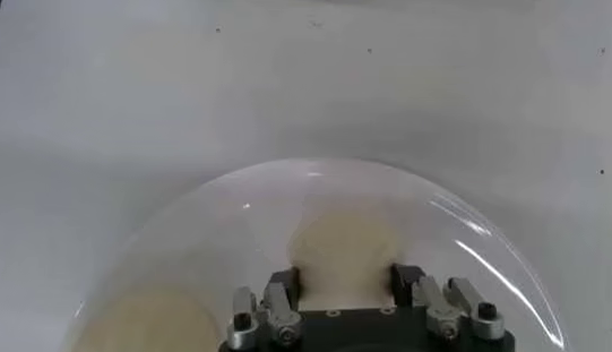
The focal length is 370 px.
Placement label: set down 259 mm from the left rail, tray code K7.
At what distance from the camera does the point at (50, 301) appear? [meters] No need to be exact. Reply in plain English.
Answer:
About 0.24 metres from the camera.
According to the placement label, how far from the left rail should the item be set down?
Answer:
It should be set down 259 mm from the left rail.
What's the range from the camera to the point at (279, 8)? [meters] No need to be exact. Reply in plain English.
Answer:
Its depth is about 0.28 metres.
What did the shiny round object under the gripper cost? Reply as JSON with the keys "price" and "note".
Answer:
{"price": null, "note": "The price can't be told from the photo."}
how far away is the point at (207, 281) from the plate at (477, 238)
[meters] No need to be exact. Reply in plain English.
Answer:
roughly 0.17 metres
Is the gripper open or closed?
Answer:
Open, with fingers apart
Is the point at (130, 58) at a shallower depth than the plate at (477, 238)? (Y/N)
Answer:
N
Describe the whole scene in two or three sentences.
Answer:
A black and silver gripper reaches in from the bottom edge over a shiny, rounded plate-like object on a pale grey-white surface. Two blurry beige patches with rounded outlines can be seen on it, one near the gripper's fingers and one at the lower left. The surface around it is mostly bare, with a few small dark specks.
